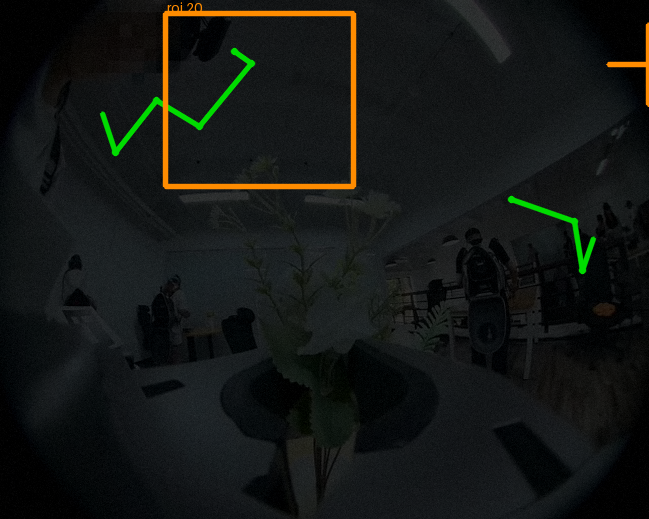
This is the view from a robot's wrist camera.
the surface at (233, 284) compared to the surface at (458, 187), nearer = the surface at (458, 187)
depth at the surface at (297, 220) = 4.1m
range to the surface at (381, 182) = 3.7m
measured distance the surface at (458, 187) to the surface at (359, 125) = 2.2m
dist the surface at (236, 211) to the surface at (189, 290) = 2.3m
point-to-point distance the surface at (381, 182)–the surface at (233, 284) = 4.4m
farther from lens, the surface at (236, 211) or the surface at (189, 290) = the surface at (236, 211)
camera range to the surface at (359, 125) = 2.3m
